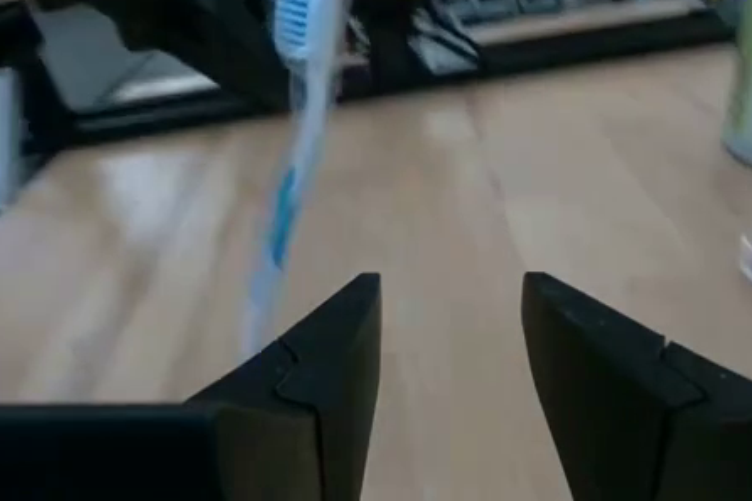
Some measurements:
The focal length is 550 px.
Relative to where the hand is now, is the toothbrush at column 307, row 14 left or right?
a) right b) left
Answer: b
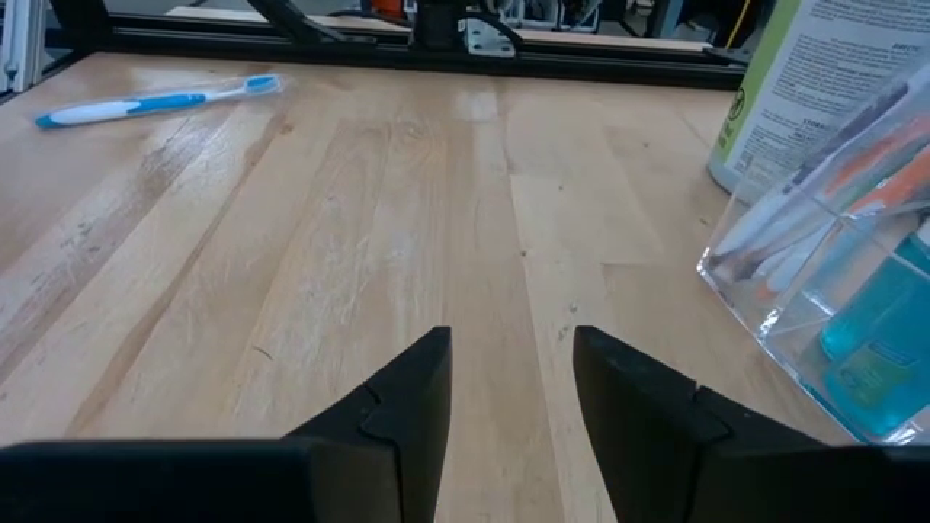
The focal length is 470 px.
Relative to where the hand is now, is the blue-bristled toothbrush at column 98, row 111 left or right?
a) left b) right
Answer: a
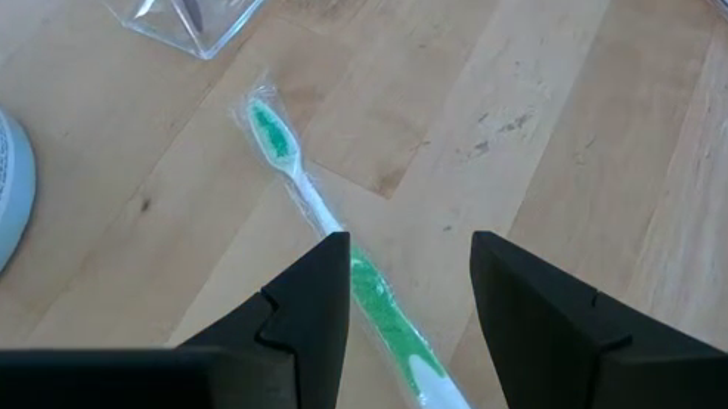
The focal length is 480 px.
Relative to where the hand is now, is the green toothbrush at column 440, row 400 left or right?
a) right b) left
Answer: a
